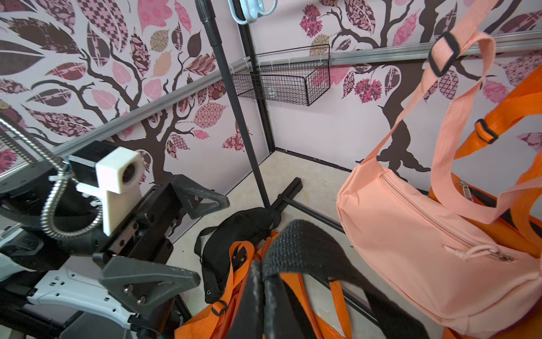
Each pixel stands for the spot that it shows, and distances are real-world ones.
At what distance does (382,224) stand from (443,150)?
0.158 metres

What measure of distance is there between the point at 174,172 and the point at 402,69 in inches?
32.30

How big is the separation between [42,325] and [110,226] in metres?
0.698

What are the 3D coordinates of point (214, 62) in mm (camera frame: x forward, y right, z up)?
(741, -194, 365)

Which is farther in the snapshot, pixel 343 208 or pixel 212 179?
pixel 212 179

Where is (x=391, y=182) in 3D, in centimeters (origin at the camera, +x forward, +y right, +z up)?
(37.0, 25.0, -3.5)

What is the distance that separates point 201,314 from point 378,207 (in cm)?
49.9

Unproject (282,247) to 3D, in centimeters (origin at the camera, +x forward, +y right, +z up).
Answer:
(8.7, 0.9, -3.6)

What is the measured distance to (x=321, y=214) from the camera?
2.162ft

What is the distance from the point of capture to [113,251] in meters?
0.190

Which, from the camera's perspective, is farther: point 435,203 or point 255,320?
point 435,203

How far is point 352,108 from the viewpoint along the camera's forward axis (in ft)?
2.291

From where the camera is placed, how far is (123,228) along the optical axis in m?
0.205

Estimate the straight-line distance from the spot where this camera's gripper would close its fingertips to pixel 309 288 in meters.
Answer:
0.499

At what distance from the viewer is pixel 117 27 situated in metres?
0.520

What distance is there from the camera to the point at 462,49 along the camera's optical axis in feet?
0.618

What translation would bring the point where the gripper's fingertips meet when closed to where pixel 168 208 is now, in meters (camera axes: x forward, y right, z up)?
(0.154, -0.126, -0.005)

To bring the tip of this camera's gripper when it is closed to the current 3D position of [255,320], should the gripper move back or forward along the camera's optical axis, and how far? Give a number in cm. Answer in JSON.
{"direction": "back", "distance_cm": 3.4}

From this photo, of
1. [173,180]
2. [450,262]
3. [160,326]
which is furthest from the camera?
[160,326]

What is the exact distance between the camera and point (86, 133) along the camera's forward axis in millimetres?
519

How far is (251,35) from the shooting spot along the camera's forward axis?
31.31 inches

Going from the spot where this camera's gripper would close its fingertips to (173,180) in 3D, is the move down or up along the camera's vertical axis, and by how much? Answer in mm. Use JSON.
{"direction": "up", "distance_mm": 29}

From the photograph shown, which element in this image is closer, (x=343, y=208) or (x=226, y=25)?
(x=343, y=208)

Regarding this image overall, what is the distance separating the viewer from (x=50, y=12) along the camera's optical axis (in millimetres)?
433

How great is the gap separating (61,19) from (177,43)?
0.901ft

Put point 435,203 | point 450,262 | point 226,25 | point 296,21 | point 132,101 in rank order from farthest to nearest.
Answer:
point 226,25
point 296,21
point 132,101
point 435,203
point 450,262

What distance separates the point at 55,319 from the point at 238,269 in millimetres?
588
